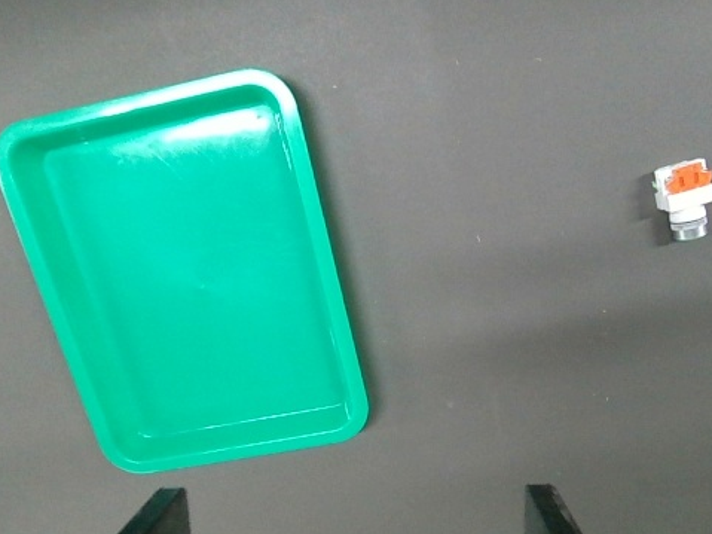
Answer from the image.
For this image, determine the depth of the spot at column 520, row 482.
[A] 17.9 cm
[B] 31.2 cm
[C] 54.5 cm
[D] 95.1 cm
[C] 54.5 cm

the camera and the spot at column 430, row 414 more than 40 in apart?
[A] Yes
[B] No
[B] No

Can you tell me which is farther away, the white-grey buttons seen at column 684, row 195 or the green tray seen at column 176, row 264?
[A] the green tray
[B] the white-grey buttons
[A] the green tray

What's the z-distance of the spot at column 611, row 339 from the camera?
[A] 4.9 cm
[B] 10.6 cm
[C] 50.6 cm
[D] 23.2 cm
[C] 50.6 cm

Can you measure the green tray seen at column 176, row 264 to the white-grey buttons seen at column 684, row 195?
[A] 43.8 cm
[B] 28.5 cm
[A] 43.8 cm

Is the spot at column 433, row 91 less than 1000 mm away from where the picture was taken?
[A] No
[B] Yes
[B] Yes

